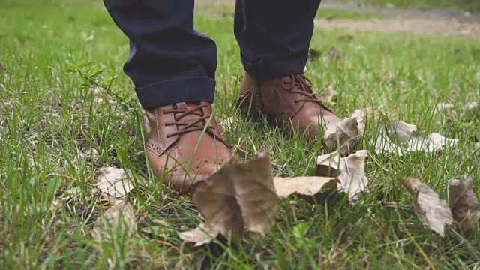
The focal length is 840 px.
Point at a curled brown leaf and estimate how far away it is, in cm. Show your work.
Pixel: (428, 205)
Edges: (406, 178), (444, 235)
Span in the image = sqrt((444 - 406)**2 + (235 - 178)**2) = 69 px
Physical span ~ 9.5 cm
Depth = focal length * physical span / span in the image = 840 * 9.5 / 69 = 115.7 cm
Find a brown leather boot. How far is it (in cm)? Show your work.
Pixel: (285, 103)
Edges: (240, 90), (339, 121)
Span in the image = sqrt((339 - 240)**2 + (121 - 90)**2) = 104 px
Physical span ~ 20.2 cm
Depth = focal length * physical span / span in the image = 840 * 20.2 / 104 = 163.2 cm
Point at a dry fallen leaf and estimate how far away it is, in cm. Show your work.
Pixel: (239, 198)
Edges: (205, 217), (272, 179)
Span in the image = sqrt((272 - 205)**2 + (217 - 179)**2) = 77 px
Physical span ~ 10.3 cm
Depth = focal length * physical span / span in the image = 840 * 10.3 / 77 = 112.4 cm
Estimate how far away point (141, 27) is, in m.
1.41
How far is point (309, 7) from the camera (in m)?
1.63
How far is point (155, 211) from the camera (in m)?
1.24
